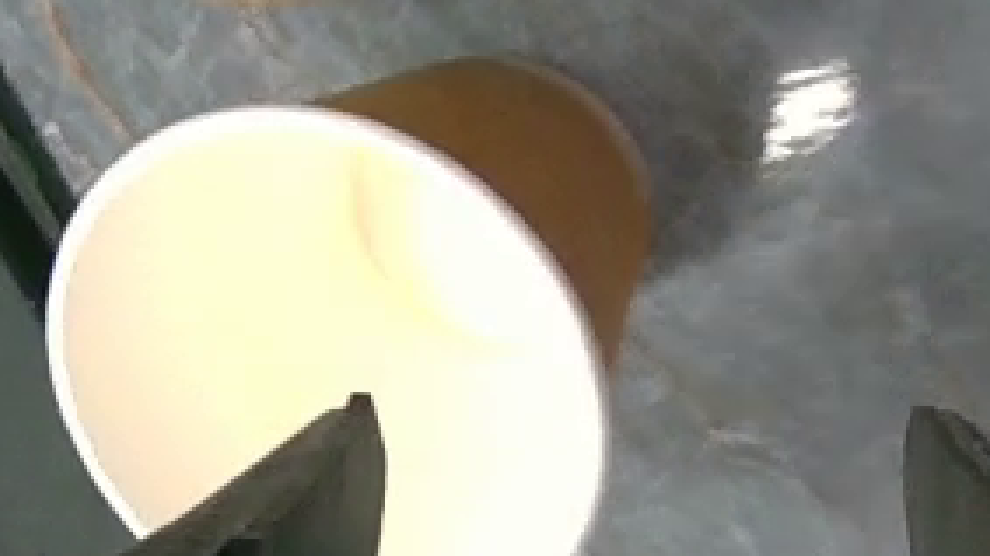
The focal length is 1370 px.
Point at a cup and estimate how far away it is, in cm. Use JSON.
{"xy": [421, 243], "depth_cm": 28.8}
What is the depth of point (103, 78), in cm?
29.6
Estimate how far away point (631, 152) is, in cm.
27.2
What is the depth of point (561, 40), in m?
0.271
